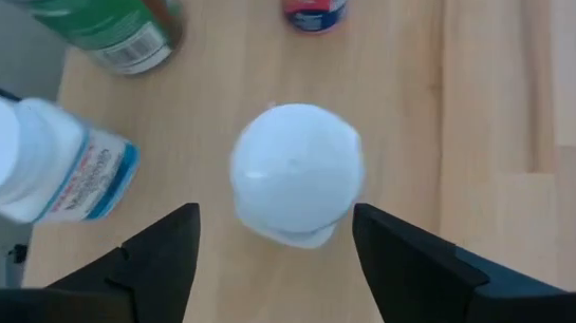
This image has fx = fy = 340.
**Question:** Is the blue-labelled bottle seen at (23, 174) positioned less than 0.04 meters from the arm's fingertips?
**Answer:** No.

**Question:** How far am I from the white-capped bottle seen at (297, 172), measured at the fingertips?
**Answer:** Approximately 2.2 centimeters.

